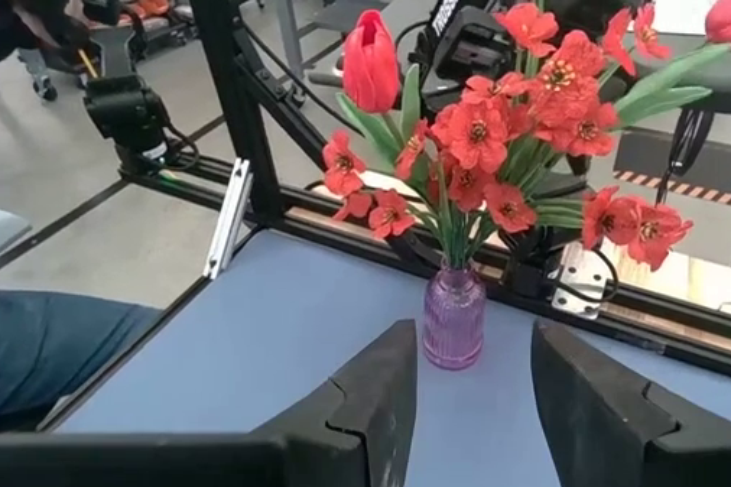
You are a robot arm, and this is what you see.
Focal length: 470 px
Robot, how far forward along the gripper's axis is the purple vase at [455, 317] from your fingertips, in mm? No need to be exact.
Answer:
294 mm
